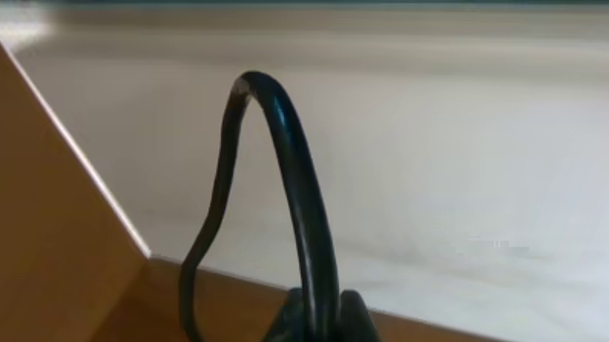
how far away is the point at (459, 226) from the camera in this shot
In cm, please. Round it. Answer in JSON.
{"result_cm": 46}
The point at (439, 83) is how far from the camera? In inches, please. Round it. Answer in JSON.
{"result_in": 14}
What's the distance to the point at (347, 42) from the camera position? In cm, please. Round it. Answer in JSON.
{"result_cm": 37}
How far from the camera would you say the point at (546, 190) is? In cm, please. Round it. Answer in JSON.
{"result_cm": 39}
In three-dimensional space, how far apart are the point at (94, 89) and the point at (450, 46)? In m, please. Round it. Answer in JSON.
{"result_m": 0.38}
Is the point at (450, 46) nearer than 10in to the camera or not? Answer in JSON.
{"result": false}
